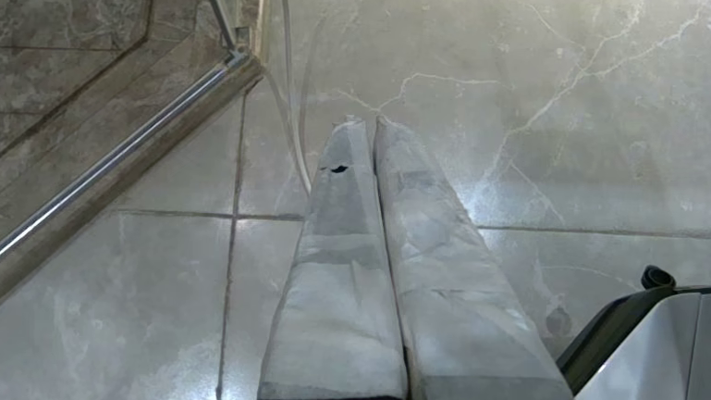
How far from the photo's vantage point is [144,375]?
1.990 feet

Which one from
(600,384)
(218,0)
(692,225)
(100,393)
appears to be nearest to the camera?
(600,384)

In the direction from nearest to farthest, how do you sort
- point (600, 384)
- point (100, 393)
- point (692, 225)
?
point (600, 384)
point (100, 393)
point (692, 225)

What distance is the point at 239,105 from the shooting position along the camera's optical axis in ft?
2.217

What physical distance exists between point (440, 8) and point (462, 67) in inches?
3.07

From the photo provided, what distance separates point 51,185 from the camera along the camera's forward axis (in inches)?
23.95

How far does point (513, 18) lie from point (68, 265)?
0.575m

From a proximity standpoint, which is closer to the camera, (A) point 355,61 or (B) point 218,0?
(B) point 218,0

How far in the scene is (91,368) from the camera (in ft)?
1.983

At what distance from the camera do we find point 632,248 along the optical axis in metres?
0.664

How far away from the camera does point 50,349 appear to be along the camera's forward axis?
60.6cm

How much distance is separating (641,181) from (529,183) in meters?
0.123

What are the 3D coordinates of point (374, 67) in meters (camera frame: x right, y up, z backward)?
(0.021, 0.154, -0.692)

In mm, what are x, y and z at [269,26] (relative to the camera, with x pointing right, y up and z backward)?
(-102, 203, -690)

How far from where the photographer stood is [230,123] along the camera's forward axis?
0.671 metres

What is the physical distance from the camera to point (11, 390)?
59.6 cm

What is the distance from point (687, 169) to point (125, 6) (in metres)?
0.664

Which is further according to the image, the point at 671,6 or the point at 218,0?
the point at 671,6

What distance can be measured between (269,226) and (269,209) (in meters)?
0.018

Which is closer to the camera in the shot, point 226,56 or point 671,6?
point 226,56

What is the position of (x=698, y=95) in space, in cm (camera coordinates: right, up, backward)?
(38.9, 11.9, -70.3)

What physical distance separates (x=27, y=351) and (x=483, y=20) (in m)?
0.620

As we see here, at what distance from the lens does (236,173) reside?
2.163 feet
